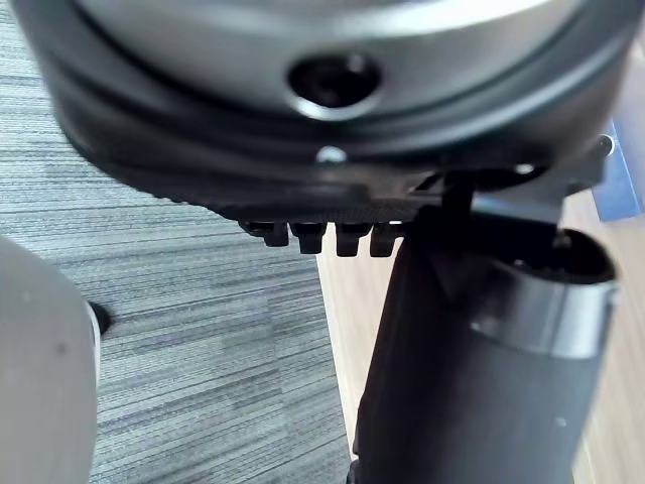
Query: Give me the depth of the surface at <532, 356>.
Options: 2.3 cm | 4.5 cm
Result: 4.5 cm
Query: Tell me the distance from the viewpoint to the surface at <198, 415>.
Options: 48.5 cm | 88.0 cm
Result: 48.5 cm
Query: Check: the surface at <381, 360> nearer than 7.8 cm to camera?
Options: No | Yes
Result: Yes
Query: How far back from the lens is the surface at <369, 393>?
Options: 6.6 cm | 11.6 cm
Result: 6.6 cm
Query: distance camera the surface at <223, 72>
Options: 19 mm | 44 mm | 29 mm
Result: 44 mm
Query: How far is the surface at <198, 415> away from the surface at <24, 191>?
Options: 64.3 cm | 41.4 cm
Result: 41.4 cm
